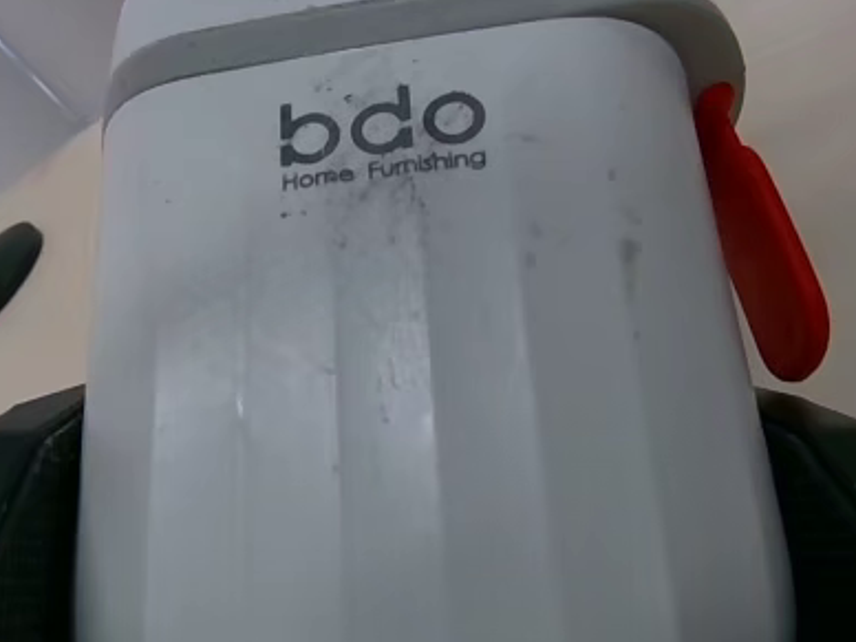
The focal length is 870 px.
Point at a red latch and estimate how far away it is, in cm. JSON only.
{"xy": [768, 263], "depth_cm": 9.3}
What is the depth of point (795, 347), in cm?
9.3
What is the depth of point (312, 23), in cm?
8.7
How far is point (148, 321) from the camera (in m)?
0.079
